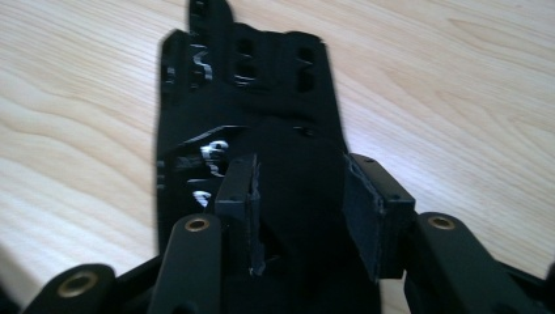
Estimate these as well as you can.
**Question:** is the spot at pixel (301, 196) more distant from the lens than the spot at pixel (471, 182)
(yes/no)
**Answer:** no

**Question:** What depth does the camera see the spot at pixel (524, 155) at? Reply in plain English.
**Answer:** The spot at pixel (524, 155) lies at roughly 0.152 m from the camera.

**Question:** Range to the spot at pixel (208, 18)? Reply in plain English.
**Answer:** From the lens, the spot at pixel (208, 18) is about 0.165 m away.

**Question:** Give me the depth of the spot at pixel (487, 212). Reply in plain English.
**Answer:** The spot at pixel (487, 212) appears at a camera distance of 0.141 m.

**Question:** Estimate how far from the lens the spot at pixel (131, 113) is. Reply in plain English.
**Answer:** The depth of the spot at pixel (131, 113) is 0.164 m.

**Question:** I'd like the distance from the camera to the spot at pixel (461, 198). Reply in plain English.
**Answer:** The camera sees the spot at pixel (461, 198) at a depth of 0.144 m.

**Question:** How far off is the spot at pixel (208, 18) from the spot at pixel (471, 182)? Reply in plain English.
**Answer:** A string stretched from the spot at pixel (471, 182) to the spot at pixel (208, 18) would measure 0.170 m.

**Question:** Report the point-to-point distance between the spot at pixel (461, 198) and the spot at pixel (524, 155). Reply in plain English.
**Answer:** As the crow flies, the spot at pixel (461, 198) to the spot at pixel (524, 155) is 0.045 m.

